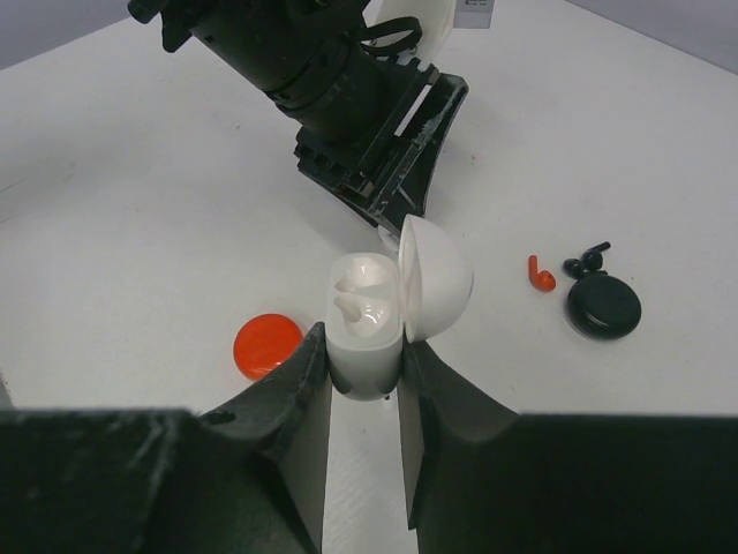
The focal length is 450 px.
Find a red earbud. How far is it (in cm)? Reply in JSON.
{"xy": [542, 279], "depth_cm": 33.4}
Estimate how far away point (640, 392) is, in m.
0.295
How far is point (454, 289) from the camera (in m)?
0.112
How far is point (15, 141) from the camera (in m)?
0.454
